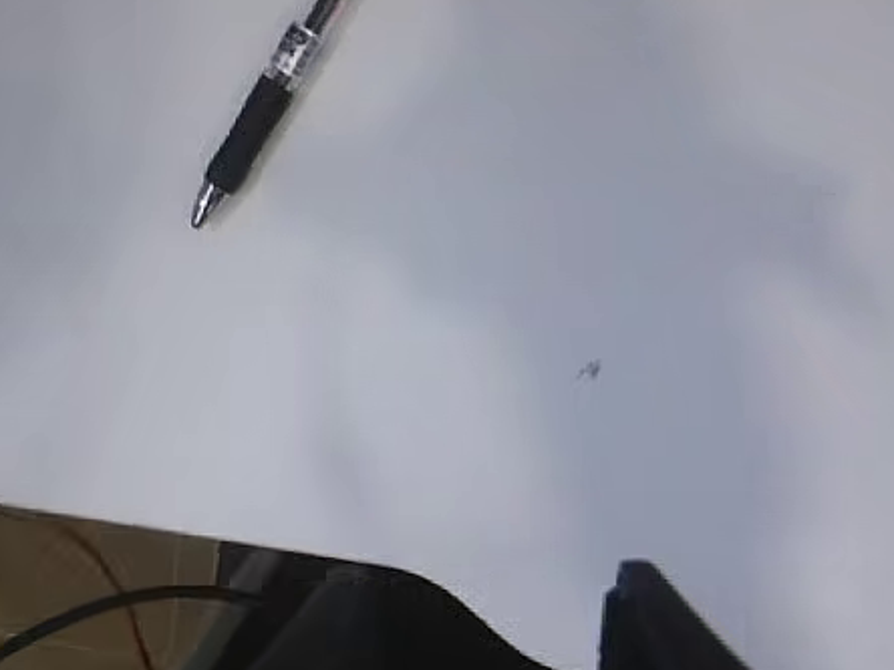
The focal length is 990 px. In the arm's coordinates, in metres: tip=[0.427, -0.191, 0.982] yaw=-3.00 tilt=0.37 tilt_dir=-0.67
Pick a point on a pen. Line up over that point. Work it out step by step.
Pen: at (270, 101)
Where the gripper would land: (628, 372)
Gap right in the image: about -0.113 m
Gap up in the image: about 0.083 m
Image right, in the arm's axes = (cos(yaw), sin(yaw)) = (cos(-3.00), sin(-3.00)) = (-0.990, -0.141)
Image up, in the arm's axes = (-sin(yaw), cos(yaw)) = (0.141, -0.990)
Move = gap right * image right + gap up * image up = -0.113 * (-0.990, -0.141) + 0.083 * (0.141, -0.990) = (0.124, -0.066) m
Target = tip + move = (0.427, -0.191) + (0.124, -0.066) = (0.551, -0.257) m
Distance to move = sqrt(0.124^2 + (-0.066)^2) = 0.140 m
Lined up already (within 0.02 m)? 0.140 >= 0.02, so no
